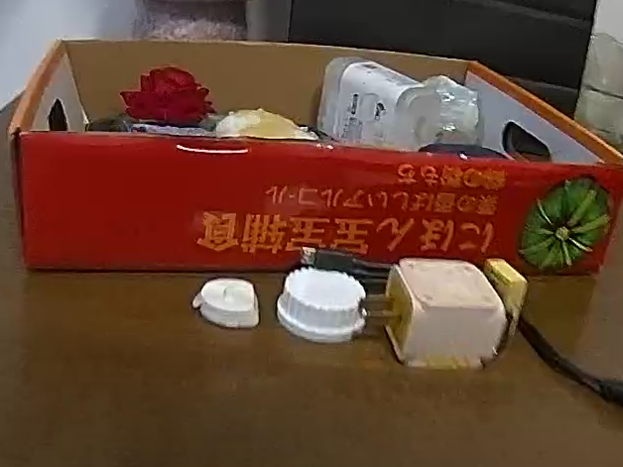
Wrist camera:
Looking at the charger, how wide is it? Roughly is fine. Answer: 5 cm
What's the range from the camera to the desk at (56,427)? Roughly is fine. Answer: 27 cm
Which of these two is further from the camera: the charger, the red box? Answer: the red box
